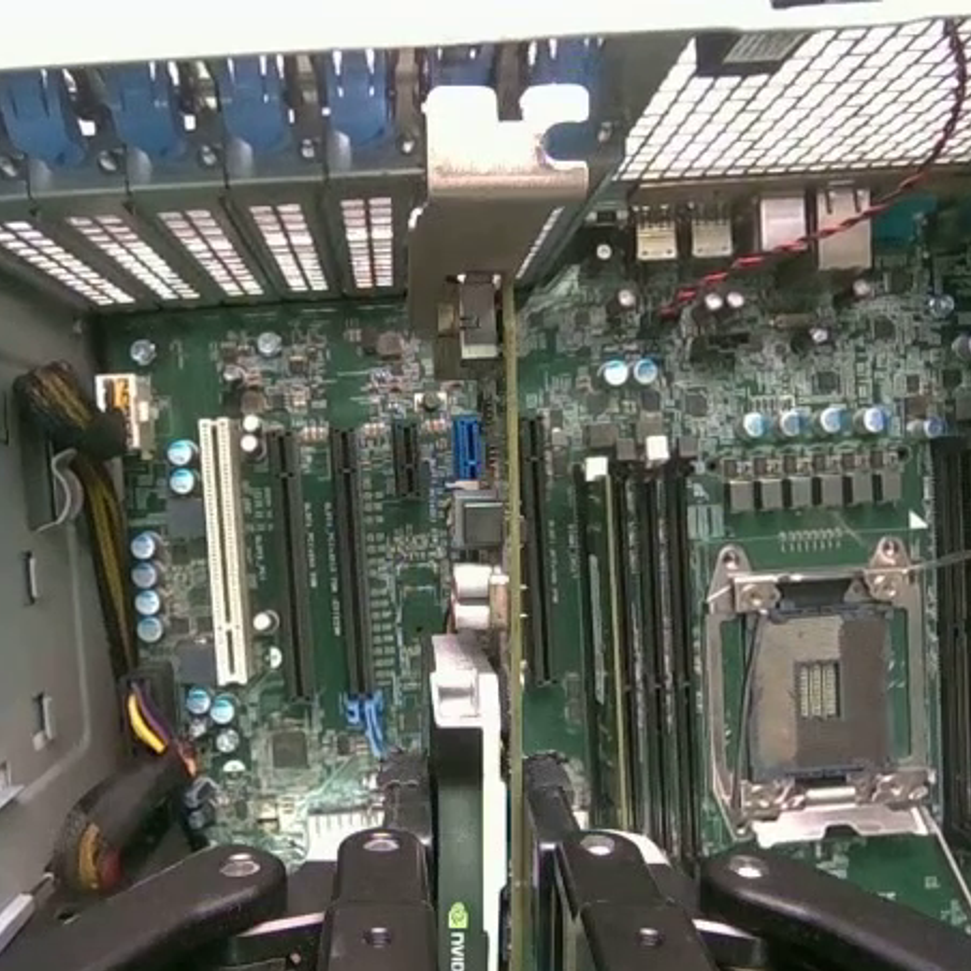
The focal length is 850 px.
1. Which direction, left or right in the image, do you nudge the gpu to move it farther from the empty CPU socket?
Left
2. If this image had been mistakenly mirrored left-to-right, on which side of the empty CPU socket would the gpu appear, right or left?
Right
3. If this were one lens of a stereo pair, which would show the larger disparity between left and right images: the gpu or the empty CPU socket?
The gpu
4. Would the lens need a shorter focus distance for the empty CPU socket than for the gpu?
No
